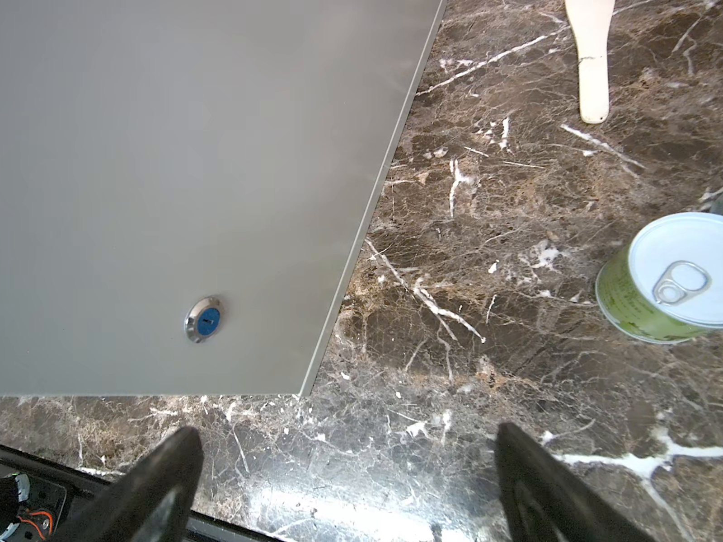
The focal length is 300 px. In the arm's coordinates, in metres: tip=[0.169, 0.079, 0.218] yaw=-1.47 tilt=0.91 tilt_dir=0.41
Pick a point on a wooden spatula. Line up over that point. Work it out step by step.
Wooden spatula: pixel (596, 111)
Going straight down, the gripper lands at: (427, 412)
Error right in the image ≈ 0.198 m
Error up in the image ≈ 0.267 m
Image right, in the arm's axes = (cos(yaw), sin(yaw)) = (cos(-1.47), sin(-1.47)) = (0.101, -0.995)
Image up, in the arm's axes = (-sin(yaw), cos(yaw)) = (0.995, 0.101)
Move = error right × image right + error up × image up = 0.198 × (0.101, -0.995) + 0.267 × (0.995, 0.101) = (0.286, -0.170) m
Target = tip + move = (0.169, 0.079) + (0.286, -0.170) = (0.455, -0.091) m
Distance to move = √(0.286² + (-0.170)²) = 0.333 m
Lined up before the move (within 0.02 m)? 0.333 ≥ 0.02, so no
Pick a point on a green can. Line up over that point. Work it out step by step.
Green can: pixel (692, 279)
Going straight down, the gripper lands at: (427, 412)
Error right in the image ≈ 0.187 m
Error up in the image ≈ 0.079 m
Image right, in the arm's axes = (cos(yaw), sin(yaw)) = (cos(-1.47), sin(-1.47)) = (0.101, -0.995)
Image up, in the arm's axes = (-sin(yaw), cos(yaw)) = (0.995, 0.101)
Move = error right × image right + error up × image up = 0.187 × (0.101, -0.995) + 0.079 × (0.995, 0.101) = (0.097, -0.178) m
Target = tip + move = (0.169, 0.079) + (0.097, -0.178) = (0.266, -0.099) m
Distance to move = √(0.097² + (-0.178)²) = 0.203 m
Lined up before the move (within 0.02 m)? 0.203 ≥ 0.02, so no
